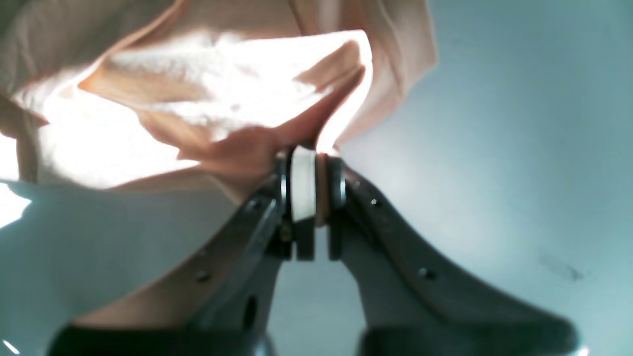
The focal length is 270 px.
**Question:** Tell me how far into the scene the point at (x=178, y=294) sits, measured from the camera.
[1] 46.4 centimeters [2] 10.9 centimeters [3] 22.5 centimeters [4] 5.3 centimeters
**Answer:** [4] 5.3 centimeters

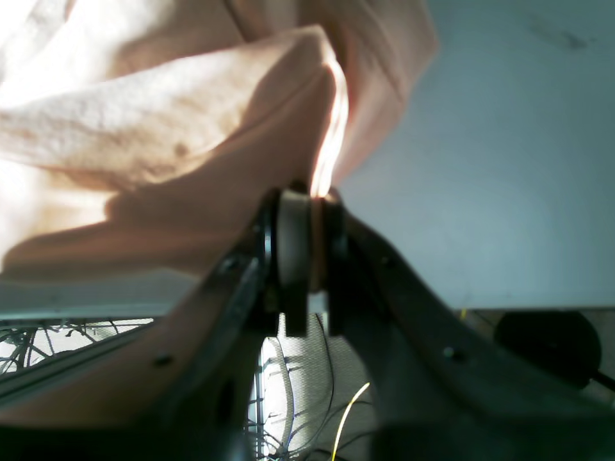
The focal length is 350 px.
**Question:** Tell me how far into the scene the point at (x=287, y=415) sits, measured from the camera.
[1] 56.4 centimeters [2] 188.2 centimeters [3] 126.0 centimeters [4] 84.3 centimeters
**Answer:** [4] 84.3 centimeters

